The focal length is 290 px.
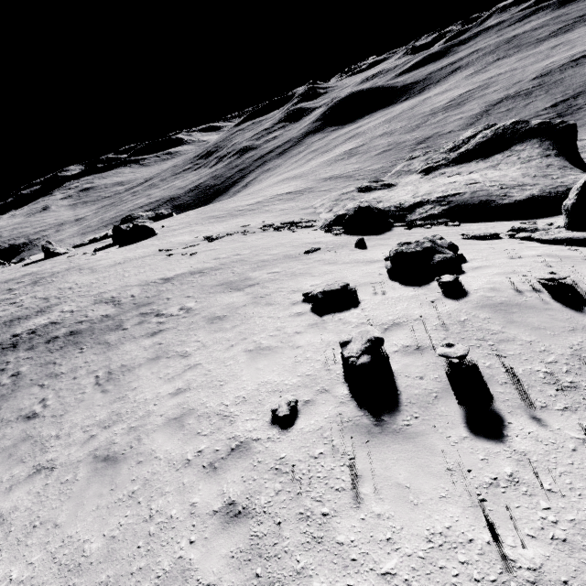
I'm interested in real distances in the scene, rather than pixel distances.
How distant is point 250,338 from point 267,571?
20.1 ft

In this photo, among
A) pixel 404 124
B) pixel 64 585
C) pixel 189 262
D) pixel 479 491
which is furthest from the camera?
pixel 404 124

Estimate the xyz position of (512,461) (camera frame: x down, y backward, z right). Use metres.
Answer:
(2.06, -3.60, 2.69)

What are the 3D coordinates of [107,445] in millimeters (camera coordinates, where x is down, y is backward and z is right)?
(3512, -6750, -4271)

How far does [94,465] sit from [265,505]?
4644mm

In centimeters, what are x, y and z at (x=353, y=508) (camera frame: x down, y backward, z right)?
(258, -351, 73)

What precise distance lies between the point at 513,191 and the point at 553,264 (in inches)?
641

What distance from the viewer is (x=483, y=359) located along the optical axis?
17.1 feet

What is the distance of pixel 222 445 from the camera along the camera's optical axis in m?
5.26

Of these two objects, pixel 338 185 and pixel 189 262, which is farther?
pixel 338 185

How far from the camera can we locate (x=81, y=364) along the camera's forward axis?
11570 mm

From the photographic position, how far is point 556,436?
12.3ft

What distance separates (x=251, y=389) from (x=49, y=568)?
4094mm

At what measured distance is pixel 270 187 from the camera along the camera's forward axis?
6575cm

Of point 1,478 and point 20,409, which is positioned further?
point 20,409

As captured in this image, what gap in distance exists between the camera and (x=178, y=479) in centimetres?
502

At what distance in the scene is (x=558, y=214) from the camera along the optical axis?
18.1 meters

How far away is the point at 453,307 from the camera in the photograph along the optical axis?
22.1 ft

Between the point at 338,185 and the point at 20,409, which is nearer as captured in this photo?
the point at 20,409

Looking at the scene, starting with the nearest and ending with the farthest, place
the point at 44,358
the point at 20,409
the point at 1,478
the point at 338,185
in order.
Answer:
1. the point at 1,478
2. the point at 20,409
3. the point at 44,358
4. the point at 338,185

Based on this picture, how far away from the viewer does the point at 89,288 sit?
21078 mm

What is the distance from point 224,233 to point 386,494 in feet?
102

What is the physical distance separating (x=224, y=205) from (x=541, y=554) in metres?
60.1
